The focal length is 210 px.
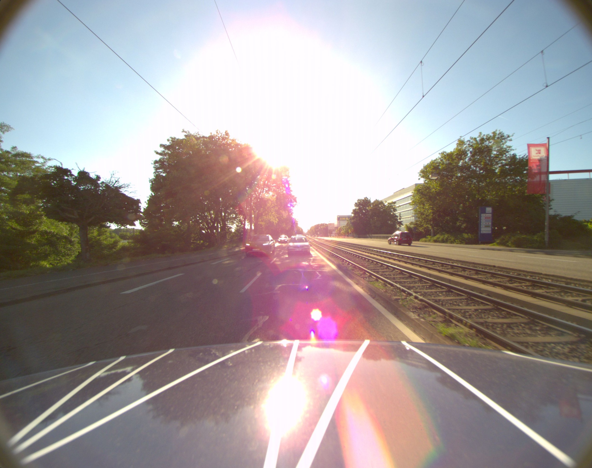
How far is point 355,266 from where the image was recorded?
11600 mm

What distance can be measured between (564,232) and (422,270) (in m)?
26.7

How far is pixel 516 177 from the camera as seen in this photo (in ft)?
77.8

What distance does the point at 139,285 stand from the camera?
7.48 meters

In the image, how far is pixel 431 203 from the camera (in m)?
27.4

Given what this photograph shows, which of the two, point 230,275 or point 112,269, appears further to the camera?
point 112,269

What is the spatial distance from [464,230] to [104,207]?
39.1m

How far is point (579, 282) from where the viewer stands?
6.97m

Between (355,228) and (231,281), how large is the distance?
75.9 metres

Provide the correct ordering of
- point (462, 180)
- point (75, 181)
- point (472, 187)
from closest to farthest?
point (75, 181)
point (472, 187)
point (462, 180)

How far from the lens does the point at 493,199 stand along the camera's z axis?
2556 cm

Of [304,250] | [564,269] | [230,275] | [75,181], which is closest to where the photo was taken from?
[230,275]

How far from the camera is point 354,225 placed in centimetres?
7953

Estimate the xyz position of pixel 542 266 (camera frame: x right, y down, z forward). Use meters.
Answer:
(12.70, 1.55, 10.76)

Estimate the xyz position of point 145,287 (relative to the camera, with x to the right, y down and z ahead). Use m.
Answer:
(-5.13, 1.74, 7.04)

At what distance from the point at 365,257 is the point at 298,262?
212 inches

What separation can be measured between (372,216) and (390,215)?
11.2 m

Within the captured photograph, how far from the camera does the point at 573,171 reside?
77517 mm

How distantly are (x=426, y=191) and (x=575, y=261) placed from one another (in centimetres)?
1811

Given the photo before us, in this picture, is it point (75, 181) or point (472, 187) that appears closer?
point (75, 181)

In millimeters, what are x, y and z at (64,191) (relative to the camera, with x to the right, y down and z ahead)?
(-11608, -2258, 10389)

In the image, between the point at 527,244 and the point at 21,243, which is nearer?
the point at 21,243

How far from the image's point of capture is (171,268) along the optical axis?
34.3ft
